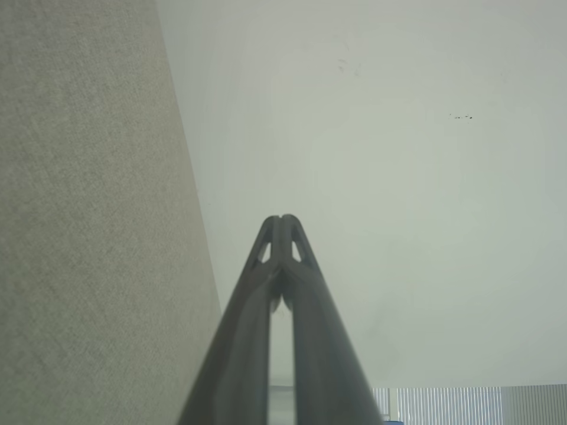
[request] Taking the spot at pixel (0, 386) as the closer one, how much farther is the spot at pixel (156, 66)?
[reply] 14.4 centimeters.
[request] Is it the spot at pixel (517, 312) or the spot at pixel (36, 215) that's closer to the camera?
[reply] The spot at pixel (36, 215).
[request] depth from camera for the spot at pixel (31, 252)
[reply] 15.6 centimeters.
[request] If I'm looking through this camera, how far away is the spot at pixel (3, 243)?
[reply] 14.1 centimeters.
